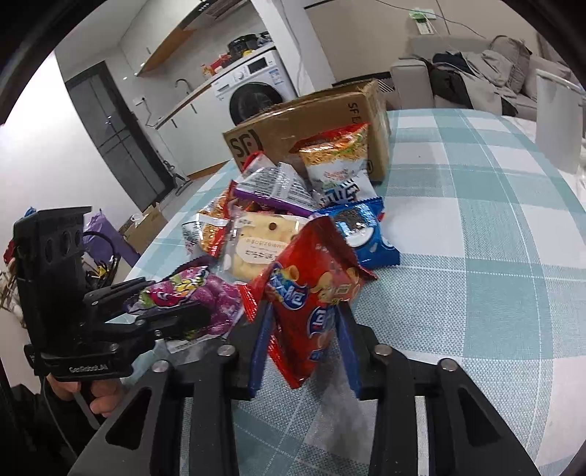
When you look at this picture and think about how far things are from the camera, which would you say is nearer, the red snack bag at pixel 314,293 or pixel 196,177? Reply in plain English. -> Closer: the red snack bag at pixel 314,293
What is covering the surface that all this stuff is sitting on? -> A light blue and white checked cloth
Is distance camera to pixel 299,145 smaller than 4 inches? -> No
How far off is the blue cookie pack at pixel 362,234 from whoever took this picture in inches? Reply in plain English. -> The blue cookie pack at pixel 362,234 sits about 6.9 inches away.
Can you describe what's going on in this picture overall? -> A pile of colorful snack packets lies on a table with a checked cloth, next to a brown cardboard box. Black gripper fingers reach in from the bottom, and another black device on the left, with a person's hand at it, is by a pink and green packet. Behind the table there is a room with a white washing machine, a counter and a sofa with clothes or bags on it.
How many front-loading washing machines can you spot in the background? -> There is one front-loading washing machine.
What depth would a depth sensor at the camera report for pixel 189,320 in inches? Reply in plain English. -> Roughly 6.1 inches.
